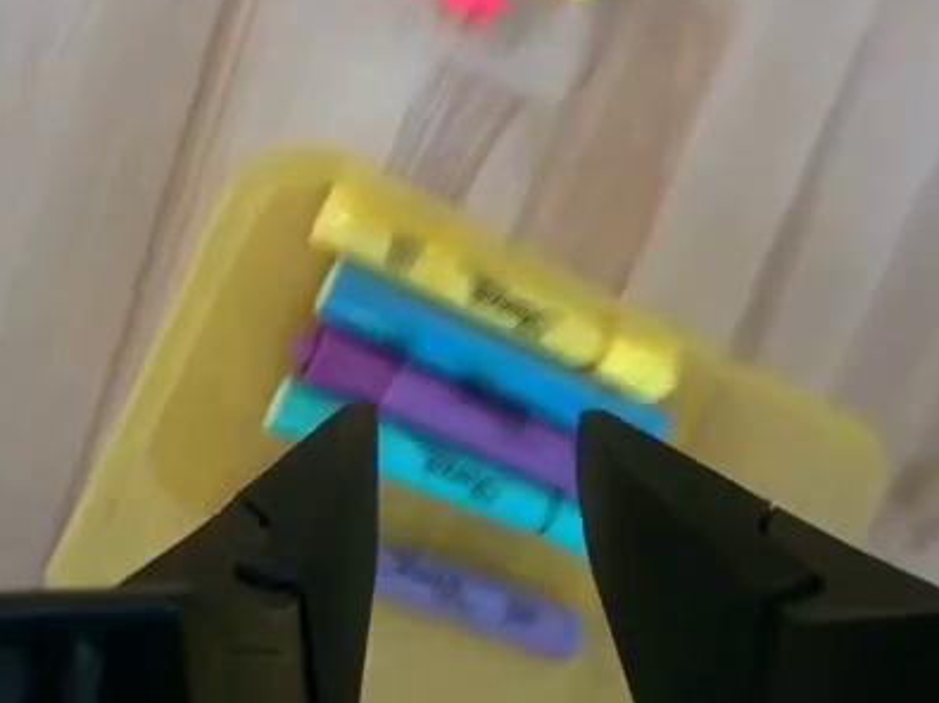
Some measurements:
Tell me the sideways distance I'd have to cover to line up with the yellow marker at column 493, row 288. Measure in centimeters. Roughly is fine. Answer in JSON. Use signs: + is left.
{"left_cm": -1}
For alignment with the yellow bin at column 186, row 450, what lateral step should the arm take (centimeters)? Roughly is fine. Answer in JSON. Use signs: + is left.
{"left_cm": 8}
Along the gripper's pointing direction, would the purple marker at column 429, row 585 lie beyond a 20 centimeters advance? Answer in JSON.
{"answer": false}
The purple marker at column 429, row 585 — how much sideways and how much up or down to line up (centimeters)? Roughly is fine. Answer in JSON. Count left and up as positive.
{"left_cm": 1, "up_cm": -11}
